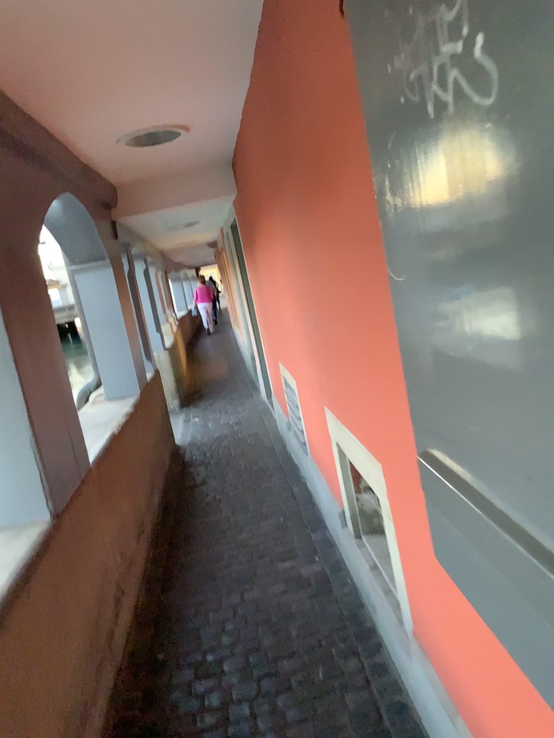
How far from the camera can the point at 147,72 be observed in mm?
2342

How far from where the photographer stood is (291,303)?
2.85 metres

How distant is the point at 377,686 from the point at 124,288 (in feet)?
10.6

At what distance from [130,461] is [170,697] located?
5.15ft

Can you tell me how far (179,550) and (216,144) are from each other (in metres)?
2.38

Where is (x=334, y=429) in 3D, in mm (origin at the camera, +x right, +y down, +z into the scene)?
(236, 274, 2449)

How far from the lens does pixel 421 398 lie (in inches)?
38.5

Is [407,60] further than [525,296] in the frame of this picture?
Yes

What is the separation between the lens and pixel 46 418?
2.22 metres

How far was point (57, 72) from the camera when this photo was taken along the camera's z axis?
2.16 meters

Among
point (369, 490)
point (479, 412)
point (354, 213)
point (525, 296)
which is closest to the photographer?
point (525, 296)

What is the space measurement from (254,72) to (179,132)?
2.86ft

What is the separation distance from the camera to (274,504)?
3.73 meters

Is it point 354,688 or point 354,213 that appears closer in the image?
point 354,213

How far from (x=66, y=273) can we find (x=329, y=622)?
2959mm

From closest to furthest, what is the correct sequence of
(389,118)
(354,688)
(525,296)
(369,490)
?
1. (525,296)
2. (389,118)
3. (354,688)
4. (369,490)

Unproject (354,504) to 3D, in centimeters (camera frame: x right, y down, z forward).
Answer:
(32, 58, 246)

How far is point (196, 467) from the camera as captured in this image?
4.75 meters

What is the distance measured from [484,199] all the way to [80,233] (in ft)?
12.4

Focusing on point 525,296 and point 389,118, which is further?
point 389,118

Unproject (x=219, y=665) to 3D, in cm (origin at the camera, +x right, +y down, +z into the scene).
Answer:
(-21, 112, 224)

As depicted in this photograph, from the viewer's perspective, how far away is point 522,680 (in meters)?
0.99

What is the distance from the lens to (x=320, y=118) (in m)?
1.50
